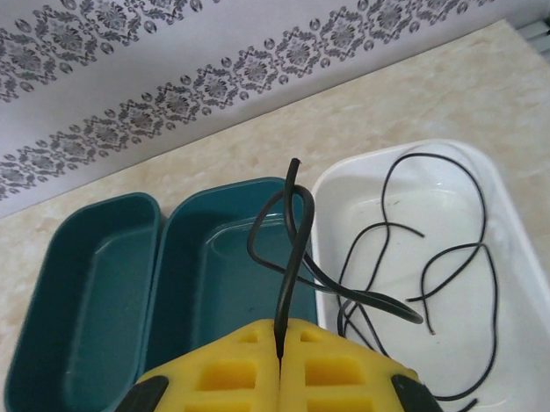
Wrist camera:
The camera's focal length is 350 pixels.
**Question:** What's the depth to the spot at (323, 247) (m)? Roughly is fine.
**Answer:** The depth is 0.33 meters.

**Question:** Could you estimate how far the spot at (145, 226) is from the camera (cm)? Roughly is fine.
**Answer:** I'd say 47 centimeters.

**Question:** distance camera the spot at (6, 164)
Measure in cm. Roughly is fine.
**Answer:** Maybe 52 centimeters.

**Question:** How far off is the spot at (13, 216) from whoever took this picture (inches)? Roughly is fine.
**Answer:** Around 24 inches.

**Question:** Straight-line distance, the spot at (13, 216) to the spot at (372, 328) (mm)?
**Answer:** The distance is about 628 millimeters.

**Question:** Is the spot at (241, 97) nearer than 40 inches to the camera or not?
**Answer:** Yes.

